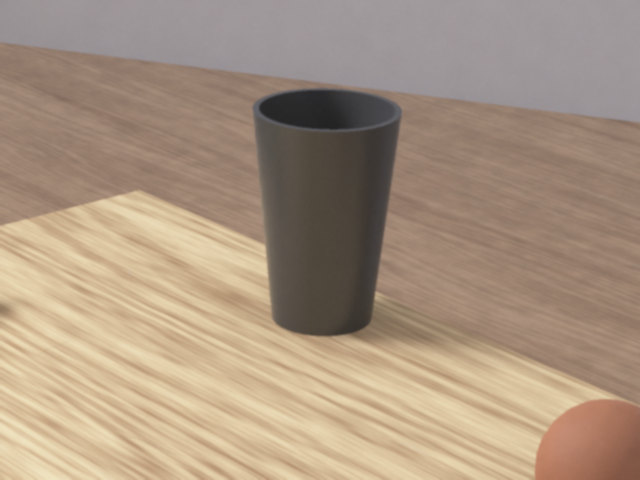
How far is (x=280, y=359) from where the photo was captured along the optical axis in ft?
2.920

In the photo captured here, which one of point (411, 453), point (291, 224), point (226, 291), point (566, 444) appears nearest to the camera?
point (566, 444)

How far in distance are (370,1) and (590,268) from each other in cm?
125.7

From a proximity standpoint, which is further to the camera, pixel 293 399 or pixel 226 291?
pixel 226 291

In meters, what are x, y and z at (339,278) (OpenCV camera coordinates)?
(0.010, 0.019, 0.904)

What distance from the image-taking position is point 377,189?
893mm

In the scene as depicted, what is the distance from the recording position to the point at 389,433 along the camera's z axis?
820mm

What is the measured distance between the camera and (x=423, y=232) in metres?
3.618

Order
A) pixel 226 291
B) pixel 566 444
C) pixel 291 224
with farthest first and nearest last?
pixel 226 291 → pixel 291 224 → pixel 566 444

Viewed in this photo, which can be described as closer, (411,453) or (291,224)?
(411,453)

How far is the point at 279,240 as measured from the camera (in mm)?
903

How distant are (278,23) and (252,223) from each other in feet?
3.498

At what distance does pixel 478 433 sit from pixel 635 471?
0.128 metres

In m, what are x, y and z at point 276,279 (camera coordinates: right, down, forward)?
(-0.022, 0.020, 0.916)

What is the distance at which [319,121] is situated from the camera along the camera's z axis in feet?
3.074

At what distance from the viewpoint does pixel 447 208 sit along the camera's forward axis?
3.751m

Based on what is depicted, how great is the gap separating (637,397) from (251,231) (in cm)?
95.5

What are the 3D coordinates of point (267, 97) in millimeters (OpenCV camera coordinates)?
(-26, -71, 918)

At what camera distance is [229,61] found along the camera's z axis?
4660mm

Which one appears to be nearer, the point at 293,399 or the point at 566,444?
the point at 566,444

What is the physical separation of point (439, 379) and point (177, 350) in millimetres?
129

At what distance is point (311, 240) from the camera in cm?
89.4

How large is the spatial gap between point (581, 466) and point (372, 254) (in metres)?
0.231
